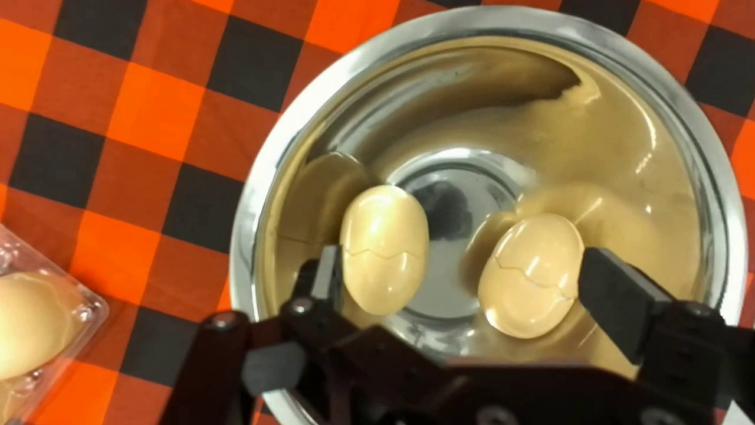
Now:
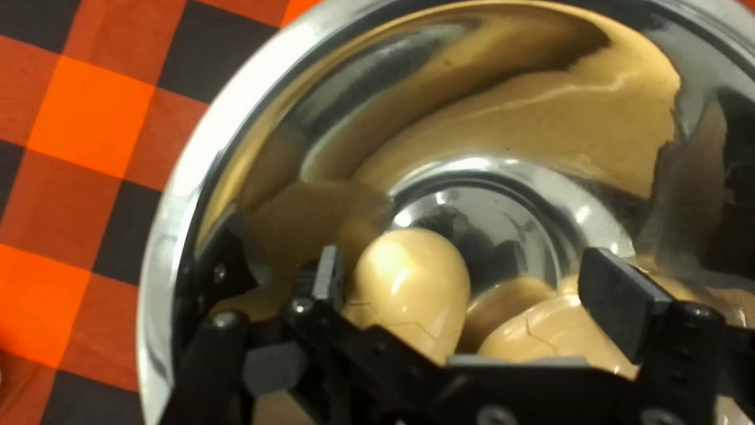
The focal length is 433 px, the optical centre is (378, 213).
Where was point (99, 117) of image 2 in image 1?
[162, 112]
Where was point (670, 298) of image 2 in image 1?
on the gripper
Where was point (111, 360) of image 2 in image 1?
[180, 300]
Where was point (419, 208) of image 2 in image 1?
[413, 186]
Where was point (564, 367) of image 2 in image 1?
on the gripper
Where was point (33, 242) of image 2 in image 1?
[115, 210]
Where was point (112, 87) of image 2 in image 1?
[171, 88]
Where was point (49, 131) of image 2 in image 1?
[123, 124]
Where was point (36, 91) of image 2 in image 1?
[111, 91]
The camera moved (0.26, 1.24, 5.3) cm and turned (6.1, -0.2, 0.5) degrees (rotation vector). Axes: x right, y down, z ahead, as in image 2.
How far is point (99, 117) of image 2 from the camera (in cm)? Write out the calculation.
Same point in image 1: (162, 112)
Lens distortion: small
Corrected for the turn = (162, 112) rotated by (-6.1, 0.2, -0.5) degrees = (167, 162)
Shift in x = 167 − 99 = 68 px
Pixels from centre = 167 − 378 = -211 px
Depth = (focal length × move right − pixels from centre × move ahead) / shift = (433 × 0.26 − (-211) × 5.3) / 68 = (112.58 − (-1118.3)) / 68 = 1230.88 / 68 = 18.1 cm
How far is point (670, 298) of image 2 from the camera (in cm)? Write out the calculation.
Same point in image 1: it moves with the camera, so can't triangulate
Depth by eye ≈ 12.4 cm
